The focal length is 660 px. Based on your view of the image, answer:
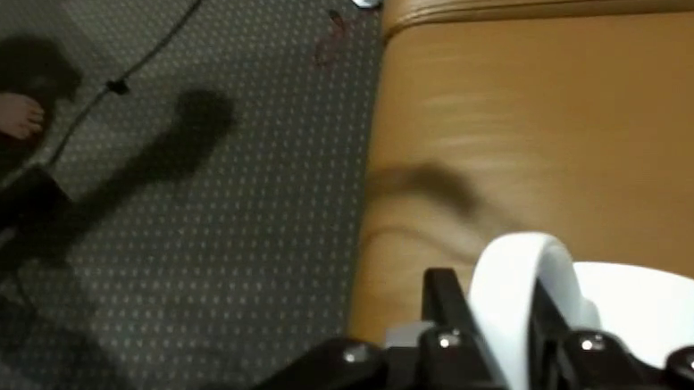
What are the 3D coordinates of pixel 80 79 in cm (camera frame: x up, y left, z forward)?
(27.4, 63.7, 162.1)

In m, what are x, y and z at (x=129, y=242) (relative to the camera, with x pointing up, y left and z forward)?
(-0.095, 0.429, 1.312)

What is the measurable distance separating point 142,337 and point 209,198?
0.979ft

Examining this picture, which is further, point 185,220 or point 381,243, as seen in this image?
point 185,220

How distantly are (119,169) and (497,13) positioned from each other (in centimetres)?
96.2

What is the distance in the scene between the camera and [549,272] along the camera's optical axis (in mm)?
157

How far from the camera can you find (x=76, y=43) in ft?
5.562

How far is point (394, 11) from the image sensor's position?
795 millimetres

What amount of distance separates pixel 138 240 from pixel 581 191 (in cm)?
96.8

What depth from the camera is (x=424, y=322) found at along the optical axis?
0.482 ft

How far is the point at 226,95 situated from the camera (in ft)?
4.784

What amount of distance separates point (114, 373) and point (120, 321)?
100mm

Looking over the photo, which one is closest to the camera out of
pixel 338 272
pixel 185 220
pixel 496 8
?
pixel 496 8

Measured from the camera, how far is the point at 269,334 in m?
1.122

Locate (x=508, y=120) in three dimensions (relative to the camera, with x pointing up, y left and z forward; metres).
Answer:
(0.071, -0.157, 0.634)

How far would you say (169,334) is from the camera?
1.177m

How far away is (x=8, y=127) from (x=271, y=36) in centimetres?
65.3

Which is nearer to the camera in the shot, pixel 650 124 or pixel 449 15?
pixel 650 124

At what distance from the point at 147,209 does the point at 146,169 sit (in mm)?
106

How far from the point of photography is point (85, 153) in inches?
58.32

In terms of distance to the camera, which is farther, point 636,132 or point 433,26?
point 433,26

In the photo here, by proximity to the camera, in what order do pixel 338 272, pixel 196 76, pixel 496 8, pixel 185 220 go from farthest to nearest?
pixel 196 76 > pixel 185 220 > pixel 338 272 > pixel 496 8

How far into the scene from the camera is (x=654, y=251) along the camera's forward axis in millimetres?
519
